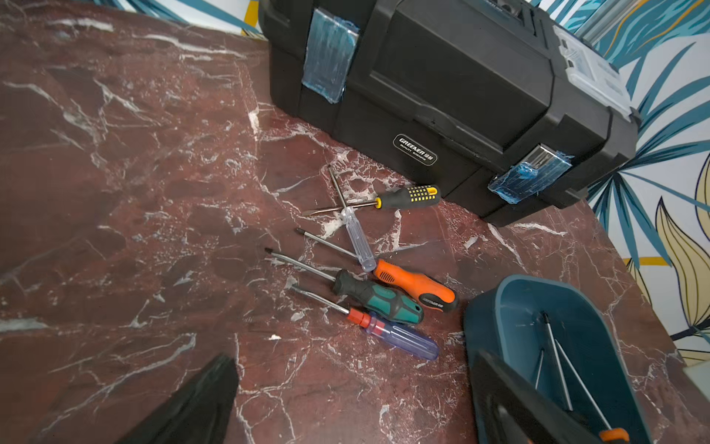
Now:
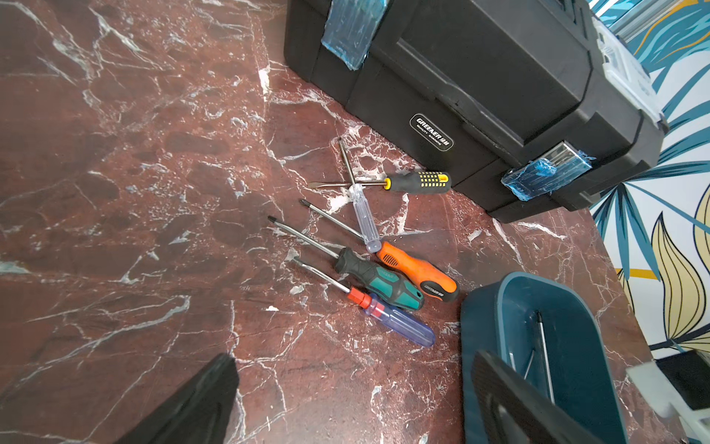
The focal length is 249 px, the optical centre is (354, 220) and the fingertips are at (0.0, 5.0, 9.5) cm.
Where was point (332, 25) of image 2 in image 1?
[310, 66]
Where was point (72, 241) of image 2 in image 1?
[85, 292]
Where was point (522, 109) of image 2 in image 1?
[498, 119]
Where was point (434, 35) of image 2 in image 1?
[403, 64]
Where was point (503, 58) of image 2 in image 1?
[469, 76]
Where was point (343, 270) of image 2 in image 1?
[341, 292]
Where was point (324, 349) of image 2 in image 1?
[329, 372]
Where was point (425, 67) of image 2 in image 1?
[399, 93]
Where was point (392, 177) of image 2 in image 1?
[382, 196]
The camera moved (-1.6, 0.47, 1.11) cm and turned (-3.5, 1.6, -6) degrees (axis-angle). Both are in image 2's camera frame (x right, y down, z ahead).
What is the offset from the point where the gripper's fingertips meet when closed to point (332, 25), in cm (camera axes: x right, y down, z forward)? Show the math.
Match in image 1: (310, 66)
Lens distortion: small, but non-square pixels can throw off triangulation
Depth ≈ 23.9 cm
Right of the camera ≈ -2.1 cm
Down from the camera ≈ -17.6 cm
From the fingertips = (right, down, depth) - fingertips = (-2.1, -17.6, 23.9) - (0.0, 5.0, 9.5) = (-2.1, -22.6, 14.4) cm
If I closed now, would that point be between the fingertips? no
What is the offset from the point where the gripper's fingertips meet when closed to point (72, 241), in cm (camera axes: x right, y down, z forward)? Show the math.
Match in image 1: (85, 292)
Lens distortion: small
Without the rotation = (85, 292) rotated by (3.5, -1.6, 6) degrees = (68, 249)
Parallax in y = 249 - 241 = 8 px, too small to triangulate
Depth ≈ 18.2 cm
Right of the camera ≈ -20.7 cm
Down from the camera ≈ 1.4 cm
From the fingertips = (right, down, depth) - fingertips = (-20.7, 1.4, 18.2) - (0.0, 5.0, 9.5) = (-20.7, -3.6, 8.7) cm
If I closed now, would that point be between the fingertips? no
